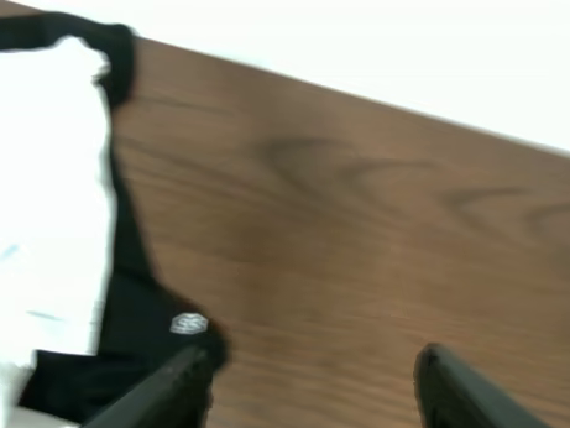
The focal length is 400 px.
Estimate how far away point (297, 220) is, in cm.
36.7
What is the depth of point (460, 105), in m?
0.427
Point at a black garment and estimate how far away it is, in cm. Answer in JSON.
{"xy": [77, 384], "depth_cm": 26.4}
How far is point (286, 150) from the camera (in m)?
0.392
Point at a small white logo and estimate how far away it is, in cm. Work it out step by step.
Pixel: (189, 323)
Opposite edges: (172, 324), (207, 324)
Apparent span = 207 - 172 = 35 px
True span ≈ 2.5 cm
Distance = focal length * true span / apparent span = 400 * 2.5 / 35 = 28.6 cm
